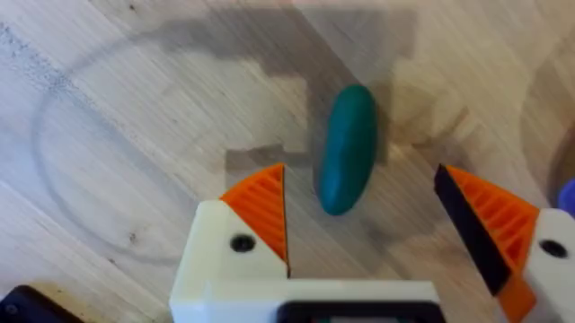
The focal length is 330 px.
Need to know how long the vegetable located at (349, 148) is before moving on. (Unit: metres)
0.087 metres.
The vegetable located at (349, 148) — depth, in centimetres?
20.5 centimetres.
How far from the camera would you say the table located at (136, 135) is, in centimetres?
22.5 centimetres.
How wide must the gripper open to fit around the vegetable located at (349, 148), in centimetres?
3.3 centimetres.
